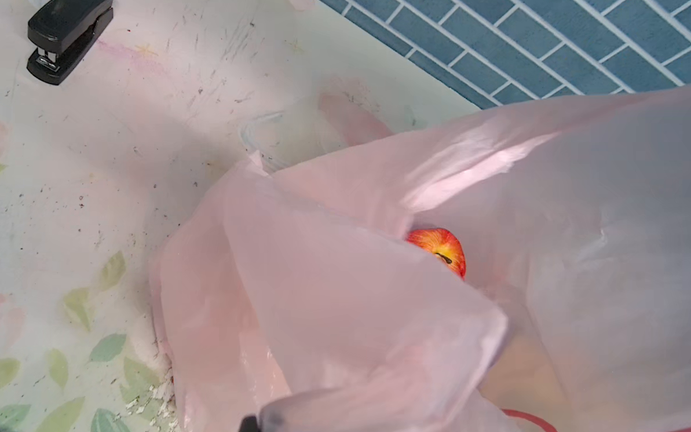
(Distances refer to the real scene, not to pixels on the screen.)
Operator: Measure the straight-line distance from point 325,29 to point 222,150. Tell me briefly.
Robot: The distance of point 325,29 from point 222,150 is about 27.4 cm.
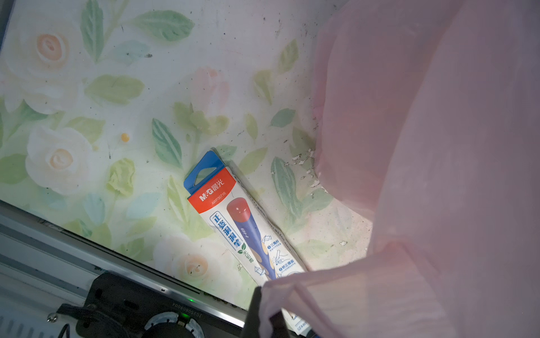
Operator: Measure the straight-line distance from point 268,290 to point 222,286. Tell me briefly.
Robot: The distance of point 268,290 from point 222,286 is about 14.7 cm.
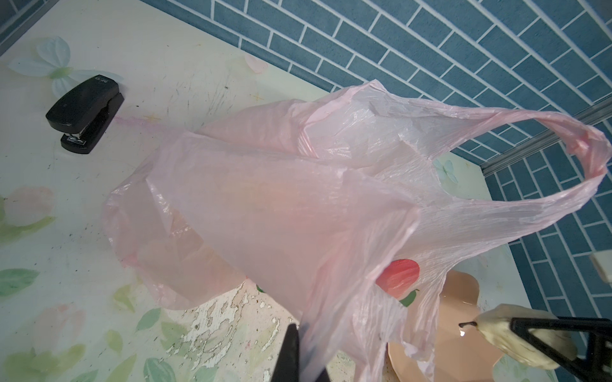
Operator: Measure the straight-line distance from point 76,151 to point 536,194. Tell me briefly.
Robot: The distance of point 76,151 from point 536,194 is about 109.6 cm.
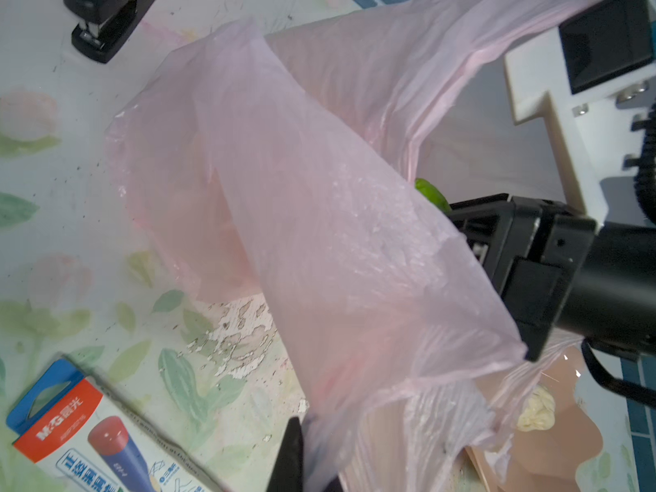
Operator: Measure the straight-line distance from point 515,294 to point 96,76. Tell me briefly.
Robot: The distance of point 515,294 from point 96,76 is about 36.3 cm.
